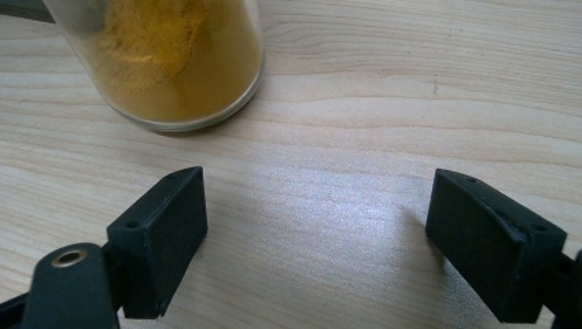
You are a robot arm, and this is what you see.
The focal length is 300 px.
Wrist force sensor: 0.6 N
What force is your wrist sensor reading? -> My wrist sensor is reading 0.6 N.
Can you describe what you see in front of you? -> I see a clear jar holding yellow-orange powder, standing on a pale surface with a wood grain pattern. My two dark gripper fingers are open at the lower left and right, with nothing between them. The top of the jar is cut off by the edge of the view.
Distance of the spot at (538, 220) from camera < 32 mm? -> No
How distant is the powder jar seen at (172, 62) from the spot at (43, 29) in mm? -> 147
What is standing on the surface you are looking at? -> A clear jar with powder in it is standing on the surface.
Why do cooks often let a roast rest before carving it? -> Resting helps the meat hold on to its juices when it is cut.
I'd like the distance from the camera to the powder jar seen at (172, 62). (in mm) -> 124
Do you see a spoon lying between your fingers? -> No, there is no spoon between my fingers.
